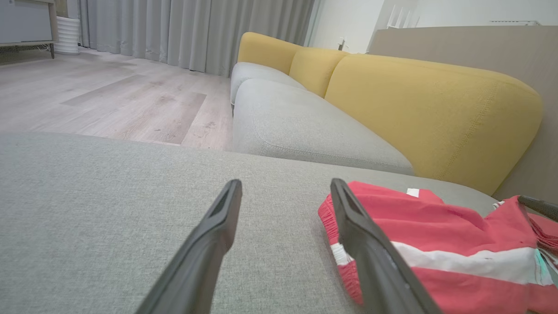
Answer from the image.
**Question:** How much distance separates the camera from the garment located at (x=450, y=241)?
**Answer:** about 21.0 cm

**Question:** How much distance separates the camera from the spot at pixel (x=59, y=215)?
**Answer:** about 19.2 cm

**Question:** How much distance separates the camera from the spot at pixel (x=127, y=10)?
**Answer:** about 289.2 cm

